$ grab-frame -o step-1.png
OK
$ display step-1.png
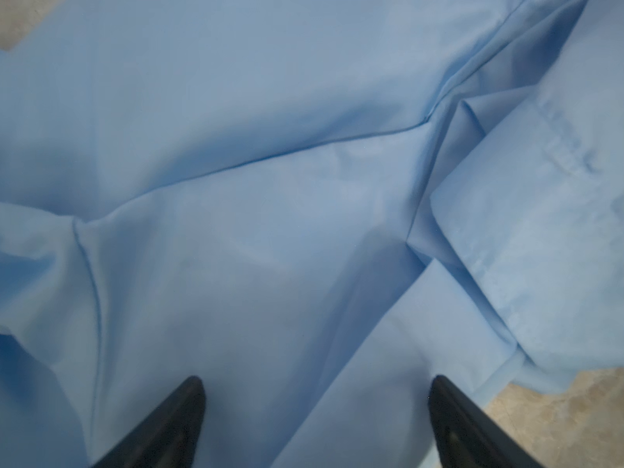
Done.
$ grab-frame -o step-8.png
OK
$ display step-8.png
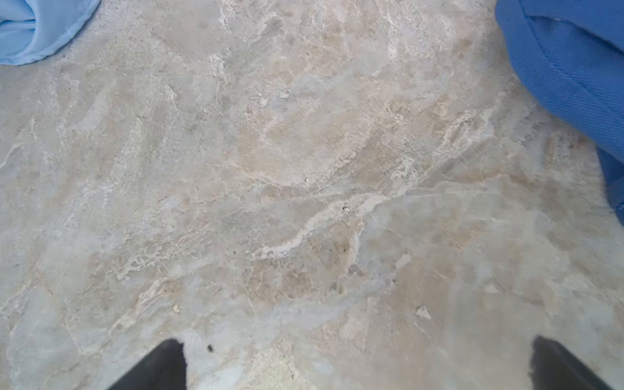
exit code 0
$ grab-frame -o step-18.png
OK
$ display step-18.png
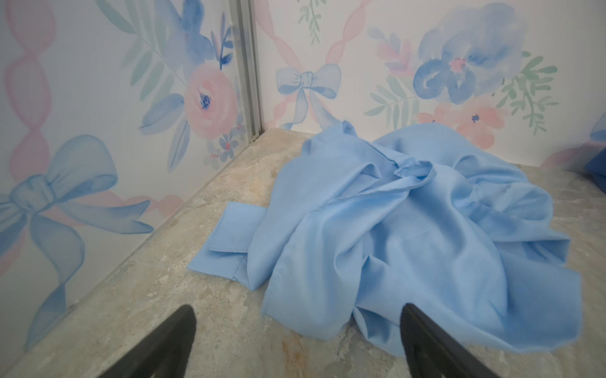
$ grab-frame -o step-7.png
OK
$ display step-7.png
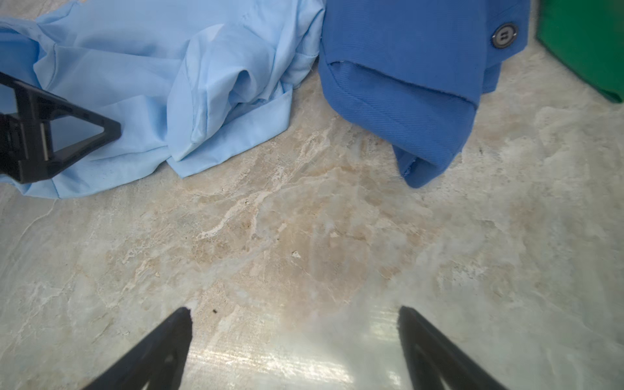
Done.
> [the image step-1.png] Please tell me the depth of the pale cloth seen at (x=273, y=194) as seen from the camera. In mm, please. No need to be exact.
Around 116 millimetres
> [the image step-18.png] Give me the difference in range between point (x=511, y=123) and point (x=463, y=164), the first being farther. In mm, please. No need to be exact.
Around 147 millimetres
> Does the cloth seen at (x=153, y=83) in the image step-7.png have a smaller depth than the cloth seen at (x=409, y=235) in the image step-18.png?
Nope
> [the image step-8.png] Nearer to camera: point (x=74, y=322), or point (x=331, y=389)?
Point (x=331, y=389)
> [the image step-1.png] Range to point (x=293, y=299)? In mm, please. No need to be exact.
Around 113 millimetres
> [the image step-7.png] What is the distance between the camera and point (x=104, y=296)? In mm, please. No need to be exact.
Around 241 millimetres
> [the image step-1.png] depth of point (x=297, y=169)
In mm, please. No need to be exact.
Around 117 millimetres
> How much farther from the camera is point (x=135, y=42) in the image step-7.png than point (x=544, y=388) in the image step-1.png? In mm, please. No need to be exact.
158 millimetres
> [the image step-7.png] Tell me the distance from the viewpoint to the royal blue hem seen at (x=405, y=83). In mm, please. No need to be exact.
Around 175 millimetres
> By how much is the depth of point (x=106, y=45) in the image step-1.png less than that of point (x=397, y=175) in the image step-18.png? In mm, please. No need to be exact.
85 millimetres
